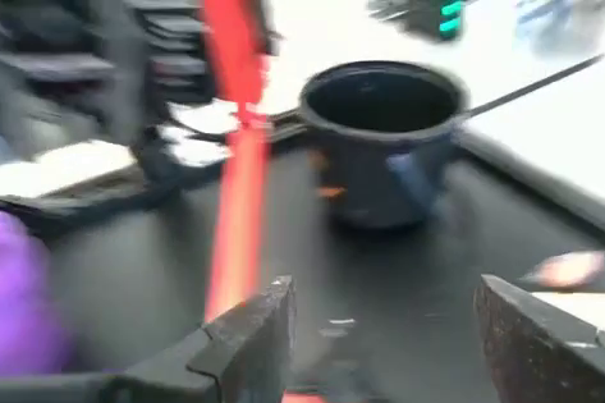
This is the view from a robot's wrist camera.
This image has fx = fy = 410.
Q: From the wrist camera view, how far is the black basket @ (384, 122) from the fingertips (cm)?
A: 41.7
